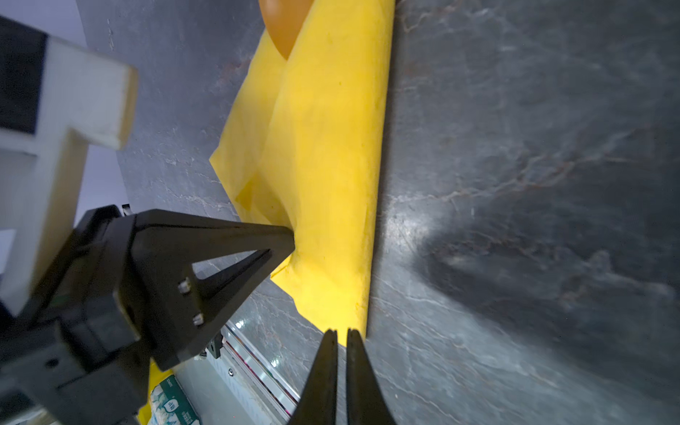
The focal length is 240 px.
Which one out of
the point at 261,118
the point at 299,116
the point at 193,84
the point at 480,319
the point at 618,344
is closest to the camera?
the point at 618,344

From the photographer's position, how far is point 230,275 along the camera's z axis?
0.154 m

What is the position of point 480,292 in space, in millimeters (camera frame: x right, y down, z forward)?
(56, 30, 98)

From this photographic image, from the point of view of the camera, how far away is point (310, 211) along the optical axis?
13.5 centimetres

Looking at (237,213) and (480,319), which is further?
(237,213)

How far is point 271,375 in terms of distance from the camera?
0.255m

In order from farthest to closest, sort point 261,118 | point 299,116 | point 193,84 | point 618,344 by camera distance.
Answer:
point 193,84 → point 261,118 → point 299,116 → point 618,344

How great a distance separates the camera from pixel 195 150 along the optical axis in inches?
9.14

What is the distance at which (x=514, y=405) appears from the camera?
0.102 meters

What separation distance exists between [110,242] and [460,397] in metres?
0.173

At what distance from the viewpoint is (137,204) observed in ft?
1.474

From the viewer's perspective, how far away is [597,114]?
65 mm

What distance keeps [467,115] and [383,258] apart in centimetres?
7.0

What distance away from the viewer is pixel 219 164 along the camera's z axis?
198mm

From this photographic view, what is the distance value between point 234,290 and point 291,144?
8.7 cm

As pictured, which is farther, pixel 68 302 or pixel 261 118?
pixel 261 118

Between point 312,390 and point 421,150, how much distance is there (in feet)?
0.278

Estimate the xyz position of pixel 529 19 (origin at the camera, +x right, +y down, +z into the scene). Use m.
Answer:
(0.055, -0.052, 0.068)

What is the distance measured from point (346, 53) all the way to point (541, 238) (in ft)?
0.312

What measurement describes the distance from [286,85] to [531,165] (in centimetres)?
10.9

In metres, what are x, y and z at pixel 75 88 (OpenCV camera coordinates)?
(-0.089, -0.039, 0.080)

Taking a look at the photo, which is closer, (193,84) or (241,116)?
(241,116)

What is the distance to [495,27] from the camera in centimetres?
7.3
